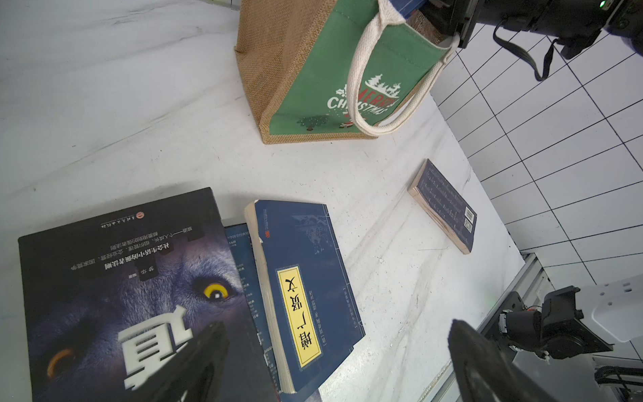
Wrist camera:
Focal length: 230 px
Who's farther from the camera here, the surface at (x=159, y=60) or the surface at (x=260, y=346)? surface at (x=159, y=60)
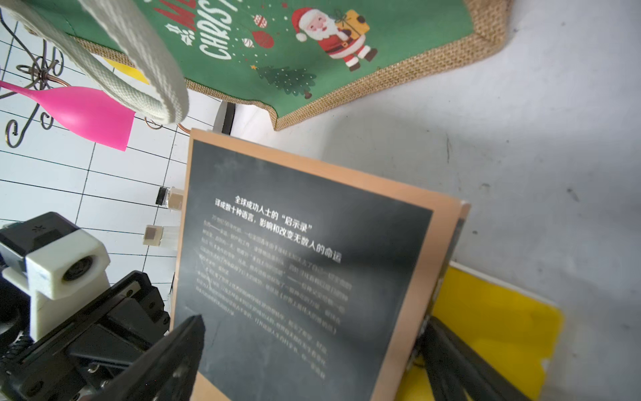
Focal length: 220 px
Who's farther from the camera here, the surface at (x=429, y=274) or the surface at (x=266, y=311)? surface at (x=266, y=311)
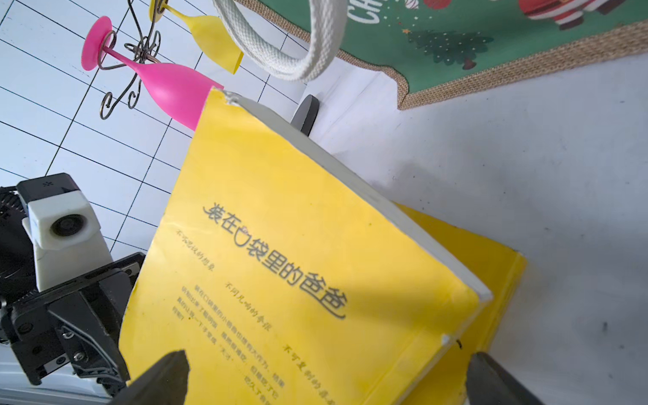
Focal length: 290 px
Who's farther from the camera here, the surface at (x=405, y=273) or the surface at (x=183, y=133)? surface at (x=183, y=133)
